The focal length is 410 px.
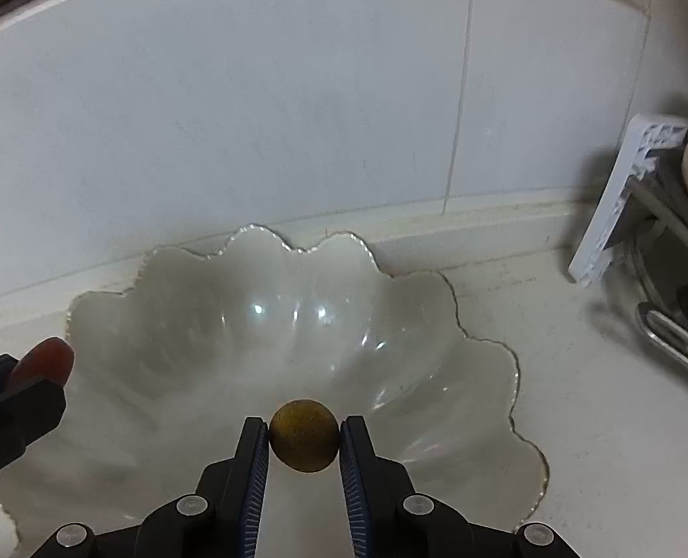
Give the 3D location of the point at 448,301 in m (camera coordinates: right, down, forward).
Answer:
(0.060, 0.012, 0.227)

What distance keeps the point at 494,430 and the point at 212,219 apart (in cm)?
21.5

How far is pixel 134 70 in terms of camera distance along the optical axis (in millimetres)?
175

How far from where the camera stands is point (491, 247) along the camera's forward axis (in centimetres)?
33.7

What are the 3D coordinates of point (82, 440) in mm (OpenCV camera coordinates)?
(-159, 97, 195)

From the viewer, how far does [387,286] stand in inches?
9.75

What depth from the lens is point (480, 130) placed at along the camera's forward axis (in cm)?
26.7

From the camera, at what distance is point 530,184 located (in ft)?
1.035

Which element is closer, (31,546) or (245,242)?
(31,546)

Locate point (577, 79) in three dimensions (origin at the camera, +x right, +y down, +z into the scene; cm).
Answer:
(18.4, -15.8, 24.9)

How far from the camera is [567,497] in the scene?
0.665 feet

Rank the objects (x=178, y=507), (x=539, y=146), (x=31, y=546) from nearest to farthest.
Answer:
(x=178, y=507)
(x=31, y=546)
(x=539, y=146)

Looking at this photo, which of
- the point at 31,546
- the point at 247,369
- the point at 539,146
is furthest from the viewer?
the point at 539,146

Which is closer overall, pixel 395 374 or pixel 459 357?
pixel 459 357

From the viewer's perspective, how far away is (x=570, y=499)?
20.2 cm

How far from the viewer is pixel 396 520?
0.072m

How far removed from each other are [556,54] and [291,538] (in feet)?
1.174

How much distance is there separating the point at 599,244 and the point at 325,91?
24.0 cm

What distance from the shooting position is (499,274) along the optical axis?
33.7cm

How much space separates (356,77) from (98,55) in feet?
0.477

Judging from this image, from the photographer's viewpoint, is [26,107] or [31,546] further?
[26,107]

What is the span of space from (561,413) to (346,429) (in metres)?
0.212

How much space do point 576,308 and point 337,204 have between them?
0.223 metres
